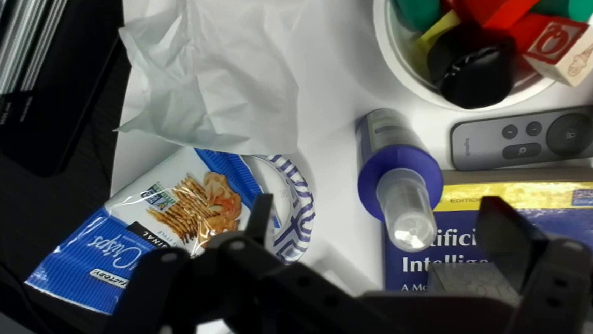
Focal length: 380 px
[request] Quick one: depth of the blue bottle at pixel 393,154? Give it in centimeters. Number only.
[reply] 22.3
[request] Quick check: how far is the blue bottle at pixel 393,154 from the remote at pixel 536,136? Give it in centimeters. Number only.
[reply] 18.7
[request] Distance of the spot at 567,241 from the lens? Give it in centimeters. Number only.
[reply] 11.6
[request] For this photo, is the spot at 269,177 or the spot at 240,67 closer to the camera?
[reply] spot at 240,67
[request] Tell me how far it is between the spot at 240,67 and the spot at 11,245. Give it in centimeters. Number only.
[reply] 174.1
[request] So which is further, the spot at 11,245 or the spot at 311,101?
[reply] spot at 11,245
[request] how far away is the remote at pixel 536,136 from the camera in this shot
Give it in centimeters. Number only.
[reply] 32.9
